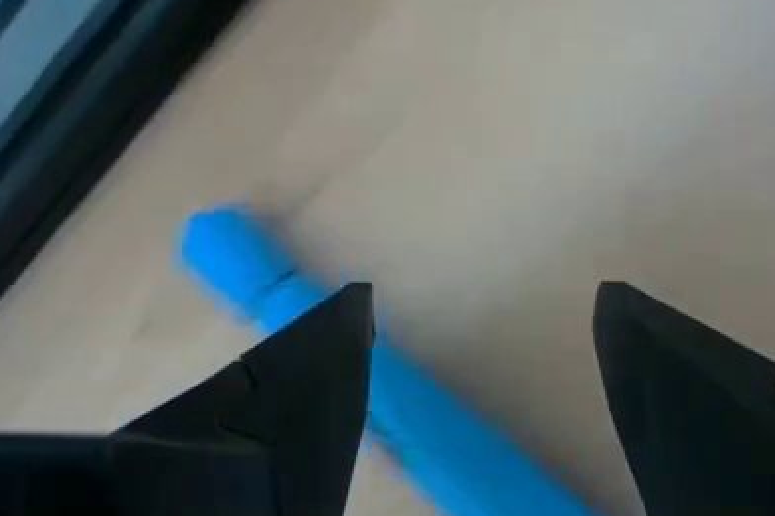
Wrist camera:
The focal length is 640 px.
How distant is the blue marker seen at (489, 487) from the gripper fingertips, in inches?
1.5 in
